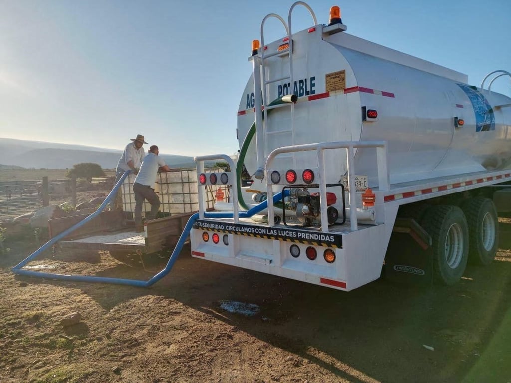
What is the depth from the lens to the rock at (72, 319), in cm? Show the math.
Opposite edges: (60, 323), (81, 316)
True size parallel to the image plane ≈ 23.6 cm
Size in pixels = √((81 - 60)² + (323 - 316)²) = 22 px
Focal length ≈ 390 px
Depth = focal length × true size / size in pixels = 390 × 23.6 / 22 = 418.4 cm
